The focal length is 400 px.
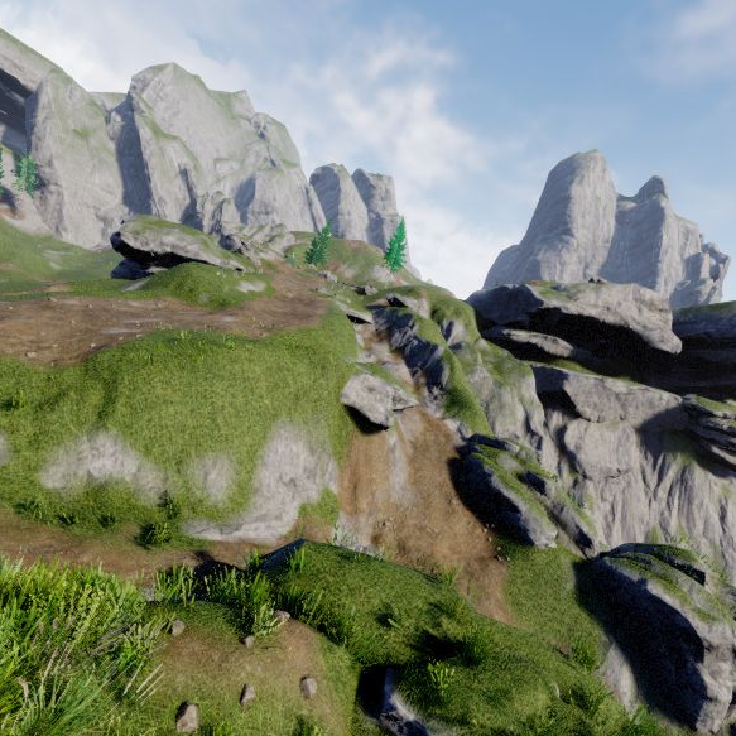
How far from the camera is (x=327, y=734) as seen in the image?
6727 millimetres

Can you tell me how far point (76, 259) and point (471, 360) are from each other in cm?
7456

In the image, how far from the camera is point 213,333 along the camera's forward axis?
2108cm

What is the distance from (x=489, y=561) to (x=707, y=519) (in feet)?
152

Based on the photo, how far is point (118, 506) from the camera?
13.4m

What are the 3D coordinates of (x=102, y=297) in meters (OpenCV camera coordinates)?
(-16.82, -4.45, 25.26)

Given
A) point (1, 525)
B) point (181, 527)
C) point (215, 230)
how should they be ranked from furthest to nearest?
point (215, 230) → point (181, 527) → point (1, 525)

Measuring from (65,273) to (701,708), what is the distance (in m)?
86.7

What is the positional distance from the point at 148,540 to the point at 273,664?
25.4 ft

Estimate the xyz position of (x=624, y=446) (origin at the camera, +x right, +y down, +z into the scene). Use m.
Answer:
(31.93, 9.85, 51.13)

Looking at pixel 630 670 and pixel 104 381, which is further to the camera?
pixel 630 670

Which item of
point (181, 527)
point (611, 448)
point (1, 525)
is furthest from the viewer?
point (611, 448)

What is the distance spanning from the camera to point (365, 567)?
33.1 feet

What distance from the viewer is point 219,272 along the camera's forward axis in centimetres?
3502

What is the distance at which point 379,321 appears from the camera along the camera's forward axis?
47429mm

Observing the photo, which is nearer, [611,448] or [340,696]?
[340,696]

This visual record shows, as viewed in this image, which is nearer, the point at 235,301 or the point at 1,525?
the point at 1,525

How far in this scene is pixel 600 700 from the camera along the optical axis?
8481 millimetres

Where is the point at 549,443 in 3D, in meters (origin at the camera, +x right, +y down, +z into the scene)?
(22.74, 9.58, 51.08)

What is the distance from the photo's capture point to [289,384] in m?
19.5

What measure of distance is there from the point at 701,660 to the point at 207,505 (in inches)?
817

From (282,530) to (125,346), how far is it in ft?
34.1

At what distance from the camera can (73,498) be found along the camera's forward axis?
43.2 feet
